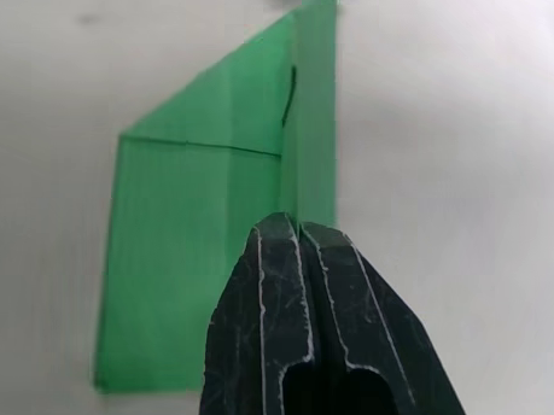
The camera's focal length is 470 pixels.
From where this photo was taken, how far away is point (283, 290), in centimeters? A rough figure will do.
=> ~7 centimeters.
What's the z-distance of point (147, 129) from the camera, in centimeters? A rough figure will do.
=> ~14 centimeters.
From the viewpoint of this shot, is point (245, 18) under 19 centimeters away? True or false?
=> True.
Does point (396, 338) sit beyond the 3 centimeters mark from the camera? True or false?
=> True.
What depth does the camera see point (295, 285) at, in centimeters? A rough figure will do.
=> ~7 centimeters.
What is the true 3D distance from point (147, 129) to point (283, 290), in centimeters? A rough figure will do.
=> ~9 centimeters.
